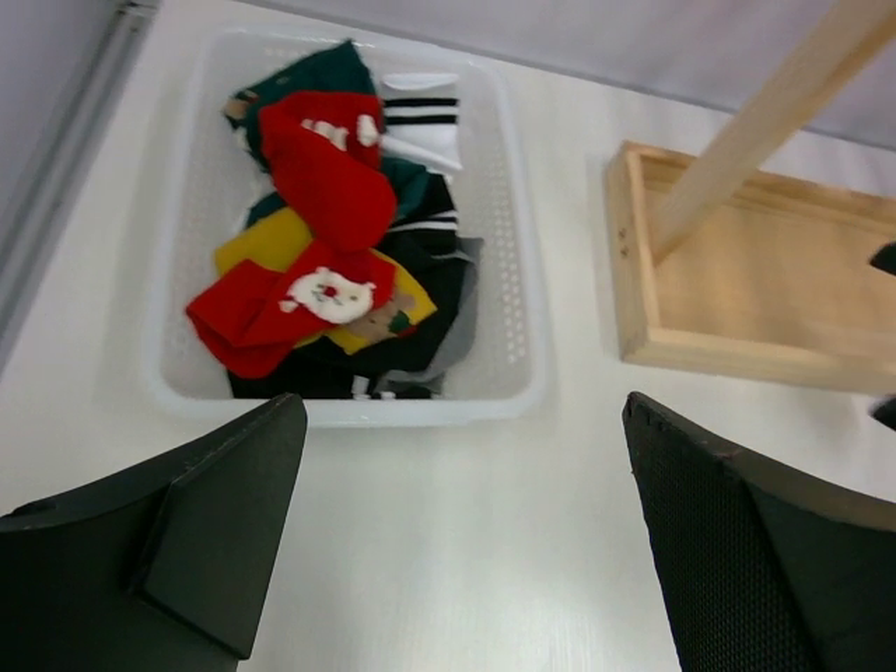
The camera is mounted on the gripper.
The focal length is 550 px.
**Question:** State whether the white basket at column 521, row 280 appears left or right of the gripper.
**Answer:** Confirmed: right.

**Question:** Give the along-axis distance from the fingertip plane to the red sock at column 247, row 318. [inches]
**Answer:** I'd say 6.8 in.

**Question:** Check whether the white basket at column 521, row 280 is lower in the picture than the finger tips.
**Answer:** No.

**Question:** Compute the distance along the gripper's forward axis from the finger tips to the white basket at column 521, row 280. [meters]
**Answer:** 0.217 m.

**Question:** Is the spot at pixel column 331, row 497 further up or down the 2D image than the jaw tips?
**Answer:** The spot at pixel column 331, row 497 is further down in the 2D image.

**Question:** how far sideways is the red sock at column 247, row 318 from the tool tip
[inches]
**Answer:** Probably 5.8 in to the left.

